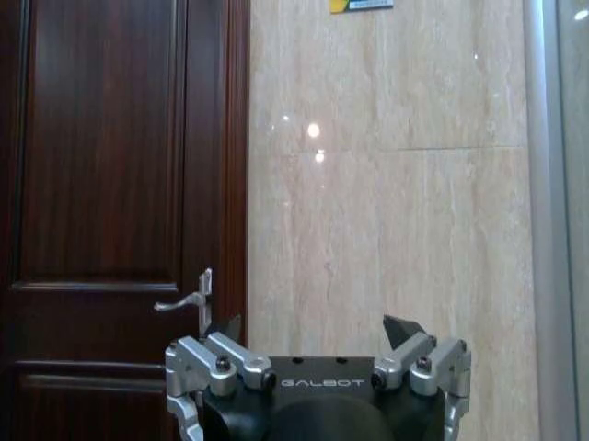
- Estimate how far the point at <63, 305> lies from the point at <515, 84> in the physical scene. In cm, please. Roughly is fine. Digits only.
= 103
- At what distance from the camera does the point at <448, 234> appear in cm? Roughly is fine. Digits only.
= 53
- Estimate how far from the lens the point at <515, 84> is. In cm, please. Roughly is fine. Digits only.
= 54
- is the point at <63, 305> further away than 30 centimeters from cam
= Yep
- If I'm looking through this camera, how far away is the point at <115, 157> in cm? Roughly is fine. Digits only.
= 73
